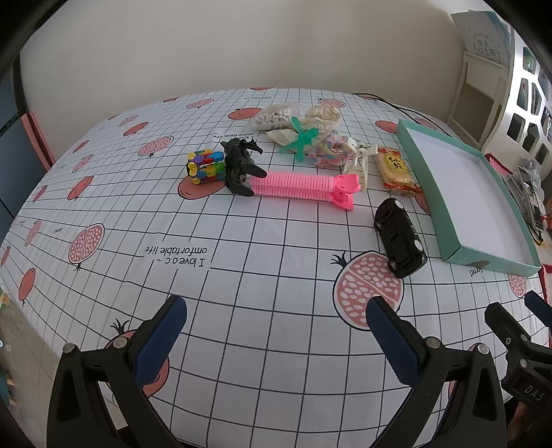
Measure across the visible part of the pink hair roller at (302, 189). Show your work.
Real size ≈ 10.0 cm
Edge pixels: (252, 188), (356, 192)
Size in pixels = √((356 - 252)² + (192 - 188)²) = 104 px
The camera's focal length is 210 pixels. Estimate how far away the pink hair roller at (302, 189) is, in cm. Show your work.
Depth = focal length · real size / size in pixels = 210 · 10.0 / 104 = 20.2 cm
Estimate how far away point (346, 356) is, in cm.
12.6
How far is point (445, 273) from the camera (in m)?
0.16
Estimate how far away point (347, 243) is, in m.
0.18
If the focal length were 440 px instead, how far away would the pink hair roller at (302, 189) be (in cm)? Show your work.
Depth = focal length · real size / size in pixels = 440 · 10.0 / 104 = 42.3 cm
